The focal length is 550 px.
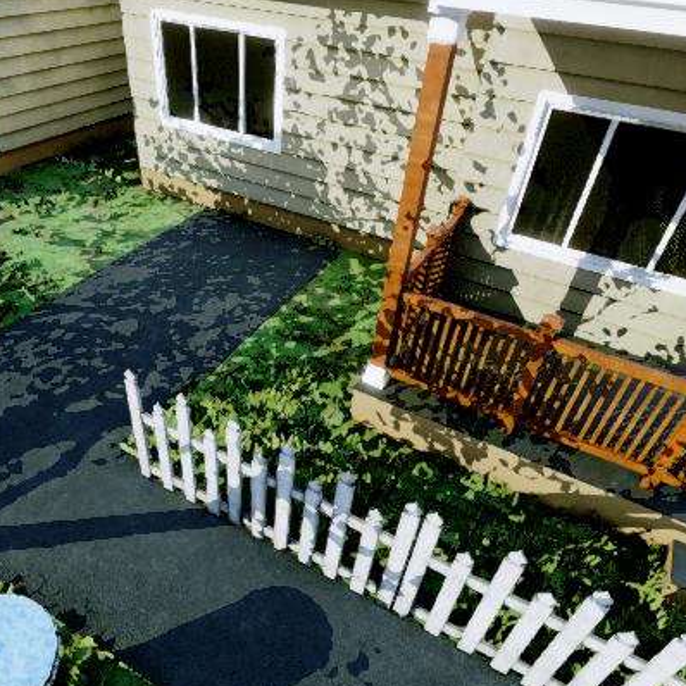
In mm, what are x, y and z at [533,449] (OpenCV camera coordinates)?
(1482, 852, 4485)

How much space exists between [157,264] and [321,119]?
268 centimetres

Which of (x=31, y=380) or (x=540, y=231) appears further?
(x=540, y=231)

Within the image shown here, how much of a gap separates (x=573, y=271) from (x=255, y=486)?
3.73m

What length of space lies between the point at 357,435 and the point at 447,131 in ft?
11.8

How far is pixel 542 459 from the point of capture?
440 cm

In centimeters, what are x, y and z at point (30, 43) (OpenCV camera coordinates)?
(-482, -457, 834)

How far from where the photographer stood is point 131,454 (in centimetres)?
446

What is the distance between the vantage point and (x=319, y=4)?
622 cm

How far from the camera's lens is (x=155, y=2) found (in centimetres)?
701

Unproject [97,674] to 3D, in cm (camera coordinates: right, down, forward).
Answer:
(-151, 204, 313)

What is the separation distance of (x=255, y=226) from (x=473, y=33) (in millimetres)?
3588

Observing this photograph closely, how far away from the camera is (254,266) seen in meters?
7.07

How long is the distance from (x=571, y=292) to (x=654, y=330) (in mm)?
803

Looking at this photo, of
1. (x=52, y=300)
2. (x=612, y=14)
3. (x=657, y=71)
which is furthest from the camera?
(x=52, y=300)

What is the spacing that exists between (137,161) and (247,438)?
7.04 meters

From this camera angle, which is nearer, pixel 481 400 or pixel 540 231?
pixel 481 400

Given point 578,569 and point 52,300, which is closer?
point 578,569

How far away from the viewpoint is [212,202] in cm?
821

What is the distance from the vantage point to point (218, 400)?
5.03 metres

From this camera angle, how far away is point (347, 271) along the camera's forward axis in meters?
7.20

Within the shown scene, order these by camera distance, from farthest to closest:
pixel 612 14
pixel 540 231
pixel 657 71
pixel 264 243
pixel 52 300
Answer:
pixel 264 243 > pixel 52 300 > pixel 540 231 > pixel 657 71 > pixel 612 14

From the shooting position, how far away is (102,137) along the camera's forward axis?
33.4ft
